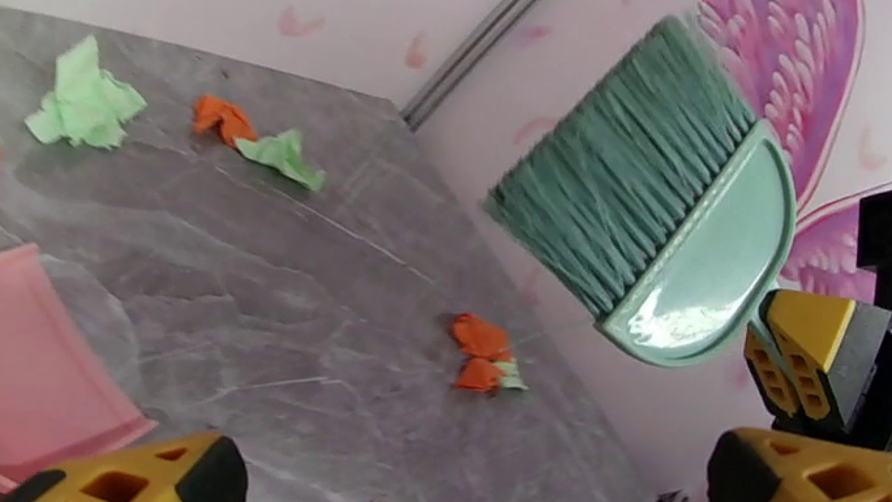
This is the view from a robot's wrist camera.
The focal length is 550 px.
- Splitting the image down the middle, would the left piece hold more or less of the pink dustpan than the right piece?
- More.
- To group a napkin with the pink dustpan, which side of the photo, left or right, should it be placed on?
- Left.
